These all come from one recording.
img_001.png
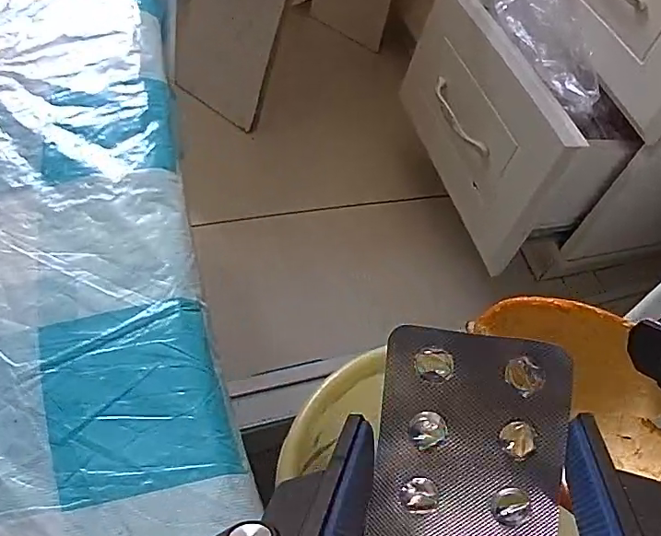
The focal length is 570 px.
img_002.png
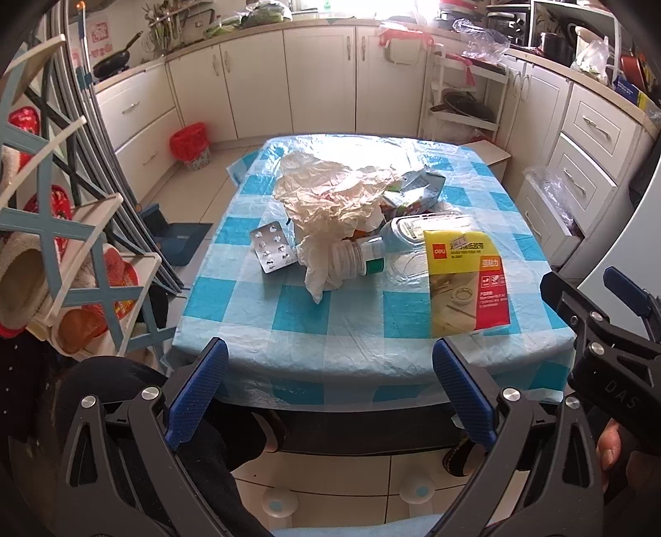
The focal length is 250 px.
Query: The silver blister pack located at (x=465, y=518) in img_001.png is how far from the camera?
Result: Looks like 107 mm.
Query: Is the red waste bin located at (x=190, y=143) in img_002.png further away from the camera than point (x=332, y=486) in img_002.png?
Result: Yes
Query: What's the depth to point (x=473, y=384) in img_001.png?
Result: Approximately 118 mm.
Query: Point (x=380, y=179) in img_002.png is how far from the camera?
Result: Approximately 295 mm.
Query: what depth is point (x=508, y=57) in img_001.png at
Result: The camera is 560 mm from point (x=508, y=57) in img_001.png.
